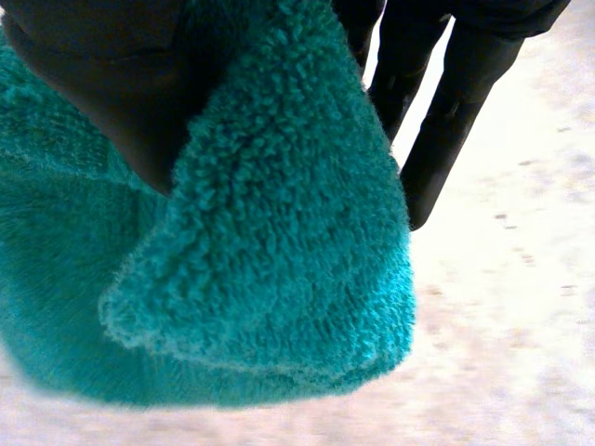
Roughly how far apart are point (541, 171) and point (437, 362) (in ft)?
1.350

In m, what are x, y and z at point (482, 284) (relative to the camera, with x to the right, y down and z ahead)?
(0.293, 0.101, 0.566)

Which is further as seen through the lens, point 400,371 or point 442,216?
point 442,216

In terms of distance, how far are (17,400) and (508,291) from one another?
691mm

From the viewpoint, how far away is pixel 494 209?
0.620 m

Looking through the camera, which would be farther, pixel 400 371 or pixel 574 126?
pixel 574 126

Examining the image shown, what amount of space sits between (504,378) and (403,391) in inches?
5.99

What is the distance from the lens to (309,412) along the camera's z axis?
18.63 inches

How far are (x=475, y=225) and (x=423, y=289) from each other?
0.498ft

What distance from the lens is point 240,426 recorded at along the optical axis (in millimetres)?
459

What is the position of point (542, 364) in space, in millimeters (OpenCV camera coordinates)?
(362, 211, 528)

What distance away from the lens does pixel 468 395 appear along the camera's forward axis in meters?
0.502

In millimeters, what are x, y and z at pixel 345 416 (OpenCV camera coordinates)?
(67, 257, 476)

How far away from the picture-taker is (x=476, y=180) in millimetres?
638

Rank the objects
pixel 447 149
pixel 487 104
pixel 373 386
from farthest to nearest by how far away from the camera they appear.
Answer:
1. pixel 487 104
2. pixel 373 386
3. pixel 447 149

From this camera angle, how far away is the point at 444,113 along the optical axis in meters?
0.124

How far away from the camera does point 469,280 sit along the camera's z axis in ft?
1.859

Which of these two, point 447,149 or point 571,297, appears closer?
point 447,149

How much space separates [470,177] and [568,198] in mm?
184

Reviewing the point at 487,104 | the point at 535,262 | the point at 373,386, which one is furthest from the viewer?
the point at 487,104

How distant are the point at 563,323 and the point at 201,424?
548 mm

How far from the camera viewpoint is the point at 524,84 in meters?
0.742

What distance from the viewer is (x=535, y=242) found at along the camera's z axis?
605mm
